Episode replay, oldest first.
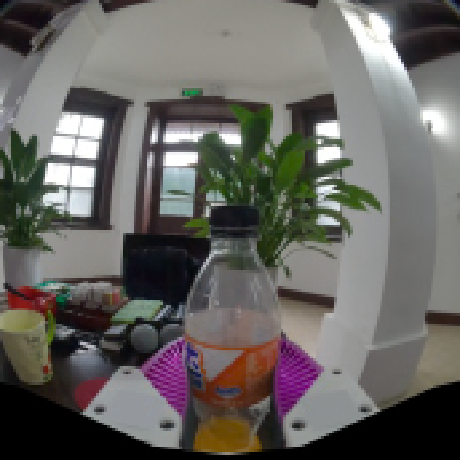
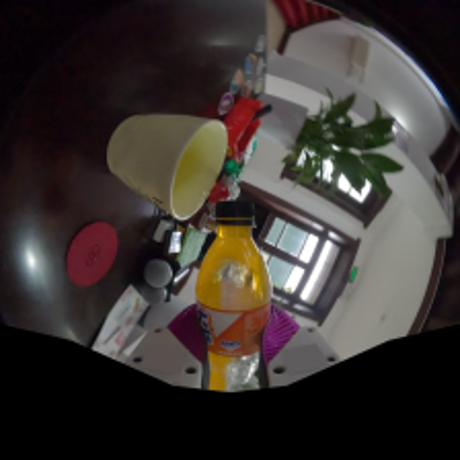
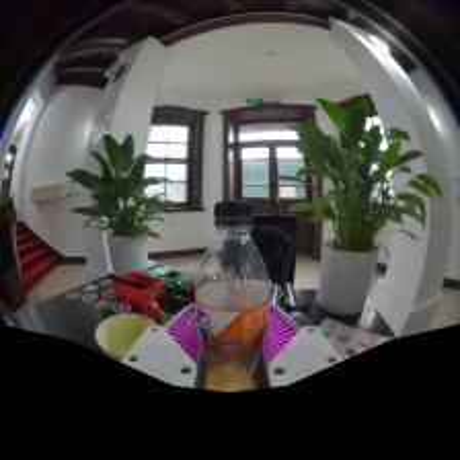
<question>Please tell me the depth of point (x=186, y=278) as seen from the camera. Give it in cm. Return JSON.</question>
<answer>{"result_cm": 49.7}</answer>
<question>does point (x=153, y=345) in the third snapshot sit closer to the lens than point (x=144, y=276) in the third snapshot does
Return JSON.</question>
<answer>{"result": true}</answer>
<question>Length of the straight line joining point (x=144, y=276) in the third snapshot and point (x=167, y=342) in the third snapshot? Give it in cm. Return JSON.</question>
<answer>{"result_cm": 44.4}</answer>
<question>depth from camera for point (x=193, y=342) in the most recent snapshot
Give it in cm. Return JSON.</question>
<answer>{"result_cm": 8.7}</answer>
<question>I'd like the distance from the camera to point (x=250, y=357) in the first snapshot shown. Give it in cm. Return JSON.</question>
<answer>{"result_cm": 9.2}</answer>
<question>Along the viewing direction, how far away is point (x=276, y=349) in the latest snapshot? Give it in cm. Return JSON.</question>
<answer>{"result_cm": 7.7}</answer>
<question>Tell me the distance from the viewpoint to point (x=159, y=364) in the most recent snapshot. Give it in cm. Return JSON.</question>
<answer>{"result_cm": 5.8}</answer>
